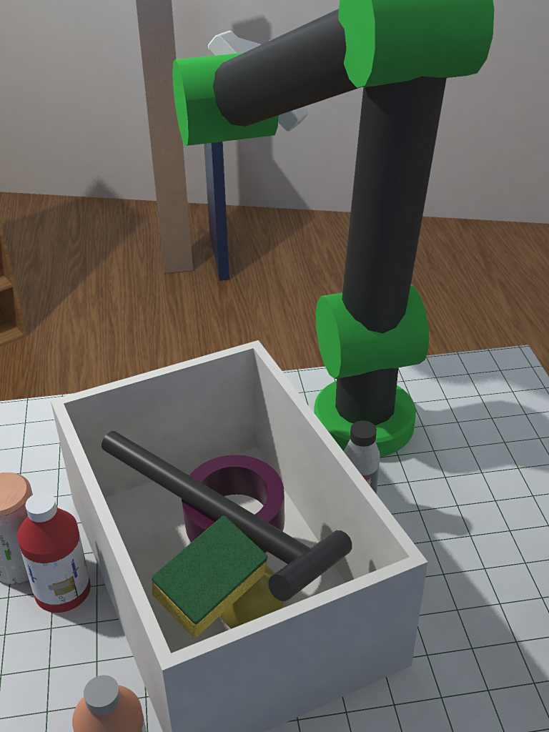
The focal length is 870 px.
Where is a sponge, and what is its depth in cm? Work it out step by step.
Position in the image: (209, 575)
Edges: (168, 611), (248, 537)
Size in pixels = √((248 − 168)² + (611 − 537)²) = 109 px
Physical size ≈ 10.3 cm
Distance from the camera = focal length × physical size / size in pixels = 870 × 10.3 / 109 = 82.2 cm
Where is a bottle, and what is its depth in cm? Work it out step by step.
Position in the image: (53, 555)
Edges: (23, 559), (81, 544)
Size in pixels = √((81 − 23)² + (559 − 544)²) = 60 px
Physical size ≈ 6.1 cm
Distance from the camera = focal length × physical size / size in pixels = 870 × 6.1 / 60 = 88.5 cm
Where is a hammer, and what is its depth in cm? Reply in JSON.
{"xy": [247, 522], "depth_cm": 87.9}
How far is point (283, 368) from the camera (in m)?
2.816
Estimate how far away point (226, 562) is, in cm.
83.9
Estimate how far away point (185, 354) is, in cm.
287.7
